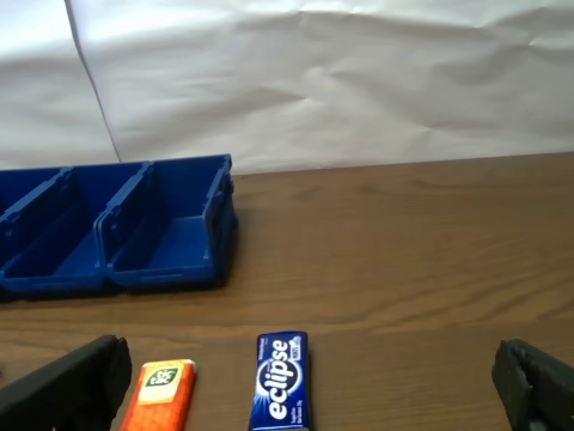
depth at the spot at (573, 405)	3 in
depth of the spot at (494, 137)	23 in
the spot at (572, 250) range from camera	15 in
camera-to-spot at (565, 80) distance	21 in
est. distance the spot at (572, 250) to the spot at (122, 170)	20 in
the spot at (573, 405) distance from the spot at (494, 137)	24 in
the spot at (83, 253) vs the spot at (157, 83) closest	the spot at (83, 253)
